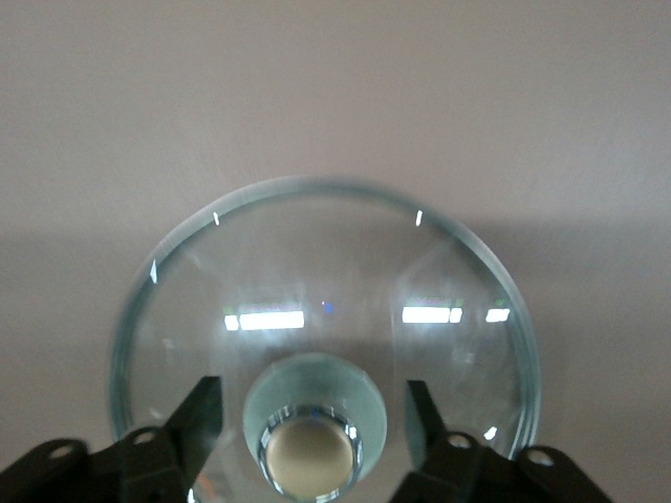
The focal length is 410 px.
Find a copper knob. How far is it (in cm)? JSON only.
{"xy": [311, 451], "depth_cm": 15.5}
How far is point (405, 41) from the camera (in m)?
0.216
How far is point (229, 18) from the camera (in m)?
0.216
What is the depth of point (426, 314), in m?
0.224
